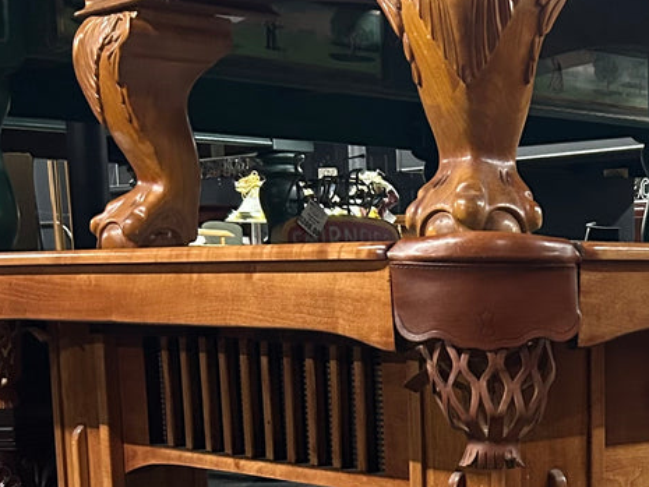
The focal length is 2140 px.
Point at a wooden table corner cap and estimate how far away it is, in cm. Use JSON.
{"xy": [485, 290], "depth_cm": 237.0}
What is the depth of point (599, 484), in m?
2.627
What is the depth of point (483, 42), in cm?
243.7
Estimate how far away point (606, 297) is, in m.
2.475
